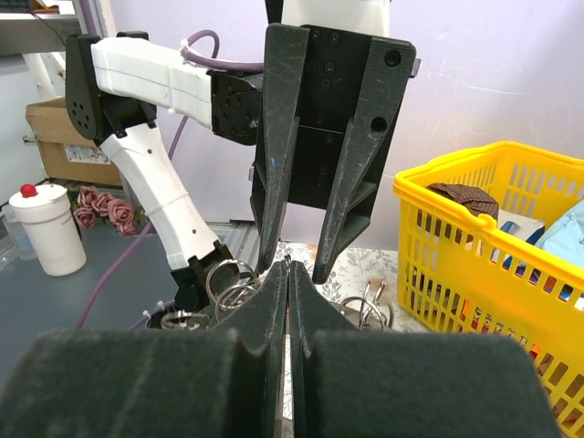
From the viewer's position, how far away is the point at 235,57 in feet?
2.183

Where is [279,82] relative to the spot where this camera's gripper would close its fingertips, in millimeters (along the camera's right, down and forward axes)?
(-5, -89, 28)

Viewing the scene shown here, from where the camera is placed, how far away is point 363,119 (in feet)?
0.574

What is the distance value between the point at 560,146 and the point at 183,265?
0.715 metres

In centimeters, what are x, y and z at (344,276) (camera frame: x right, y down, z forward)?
(10.1, 10.4, 69.6)

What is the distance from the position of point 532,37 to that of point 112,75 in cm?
65.1

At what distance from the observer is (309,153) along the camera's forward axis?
21.2cm

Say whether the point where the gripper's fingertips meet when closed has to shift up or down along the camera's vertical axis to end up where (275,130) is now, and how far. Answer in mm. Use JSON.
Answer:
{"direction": "up", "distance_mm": 64}

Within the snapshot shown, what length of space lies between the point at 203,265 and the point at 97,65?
0.270m

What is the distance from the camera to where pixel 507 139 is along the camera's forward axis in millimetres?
680

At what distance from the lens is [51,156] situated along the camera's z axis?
3.032 ft

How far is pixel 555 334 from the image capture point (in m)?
0.394

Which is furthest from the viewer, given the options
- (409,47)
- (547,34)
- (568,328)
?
(547,34)

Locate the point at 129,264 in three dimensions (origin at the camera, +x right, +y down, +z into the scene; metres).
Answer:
(-0.331, 0.083, 0.724)

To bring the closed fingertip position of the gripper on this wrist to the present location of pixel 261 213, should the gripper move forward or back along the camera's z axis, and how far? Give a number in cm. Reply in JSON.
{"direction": "forward", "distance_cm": 5.7}

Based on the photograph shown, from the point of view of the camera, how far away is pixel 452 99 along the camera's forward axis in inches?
25.91

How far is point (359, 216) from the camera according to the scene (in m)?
0.216

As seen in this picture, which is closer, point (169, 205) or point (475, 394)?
point (475, 394)

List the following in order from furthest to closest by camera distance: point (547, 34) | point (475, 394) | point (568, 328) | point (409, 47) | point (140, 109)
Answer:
point (547, 34)
point (140, 109)
point (568, 328)
point (409, 47)
point (475, 394)

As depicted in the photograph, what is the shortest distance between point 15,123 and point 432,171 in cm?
246.5

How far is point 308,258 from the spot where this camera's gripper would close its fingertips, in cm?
59.9

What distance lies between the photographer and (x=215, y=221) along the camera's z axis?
2.839 ft

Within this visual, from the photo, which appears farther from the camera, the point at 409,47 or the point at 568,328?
the point at 568,328

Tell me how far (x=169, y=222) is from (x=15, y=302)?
390 millimetres

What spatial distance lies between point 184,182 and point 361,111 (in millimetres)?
697

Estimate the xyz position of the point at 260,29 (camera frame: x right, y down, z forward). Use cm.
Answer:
(-5.7, -34.6, 63.8)
